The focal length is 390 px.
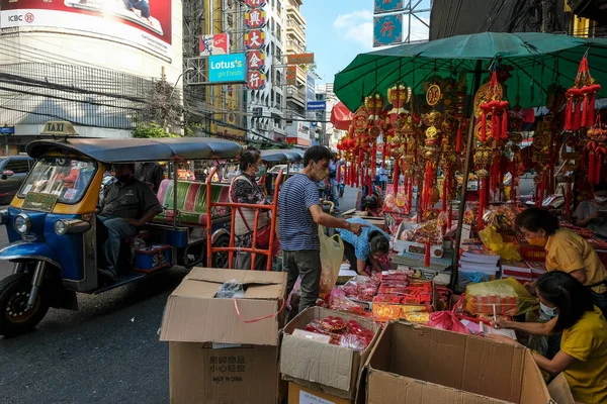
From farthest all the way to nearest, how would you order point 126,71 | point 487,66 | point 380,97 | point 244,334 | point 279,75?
point 279,75 → point 126,71 → point 380,97 → point 487,66 → point 244,334

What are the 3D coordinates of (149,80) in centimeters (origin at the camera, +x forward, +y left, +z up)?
(2091, 831, 656)

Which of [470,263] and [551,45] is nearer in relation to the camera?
[551,45]

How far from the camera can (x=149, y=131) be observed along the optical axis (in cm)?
1762

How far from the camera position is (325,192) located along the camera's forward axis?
13.8 meters

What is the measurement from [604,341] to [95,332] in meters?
4.36

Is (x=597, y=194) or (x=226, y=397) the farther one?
(x=597, y=194)

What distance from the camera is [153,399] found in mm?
2986

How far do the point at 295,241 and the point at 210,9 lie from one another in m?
31.1

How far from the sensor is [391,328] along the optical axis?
214 cm

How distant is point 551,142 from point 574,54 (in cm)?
102

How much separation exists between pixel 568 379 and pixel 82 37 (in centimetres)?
2237

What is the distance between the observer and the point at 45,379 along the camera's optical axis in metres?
3.22

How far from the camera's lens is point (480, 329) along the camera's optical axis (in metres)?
2.50

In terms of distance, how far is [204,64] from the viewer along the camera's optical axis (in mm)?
27766

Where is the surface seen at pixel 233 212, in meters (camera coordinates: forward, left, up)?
(4.04, 0.73, -0.11)

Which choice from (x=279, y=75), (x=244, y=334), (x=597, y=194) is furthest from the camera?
(x=279, y=75)

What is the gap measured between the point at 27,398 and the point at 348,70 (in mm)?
3842

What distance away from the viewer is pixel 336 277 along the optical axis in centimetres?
353

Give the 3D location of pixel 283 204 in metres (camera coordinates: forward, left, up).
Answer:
(3.27, 0.17, -0.02)

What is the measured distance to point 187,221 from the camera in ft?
20.8

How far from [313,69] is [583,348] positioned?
6536 centimetres

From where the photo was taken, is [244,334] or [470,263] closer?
[244,334]
